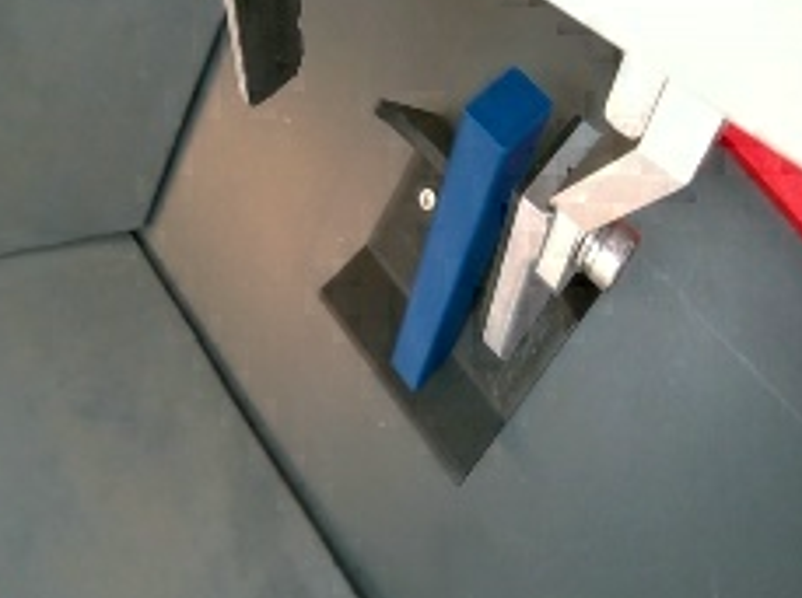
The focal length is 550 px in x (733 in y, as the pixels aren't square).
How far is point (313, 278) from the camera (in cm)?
38.7
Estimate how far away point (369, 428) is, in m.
0.374
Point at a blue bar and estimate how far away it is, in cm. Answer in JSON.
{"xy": [492, 152], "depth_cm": 19.6}
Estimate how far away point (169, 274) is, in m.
0.463
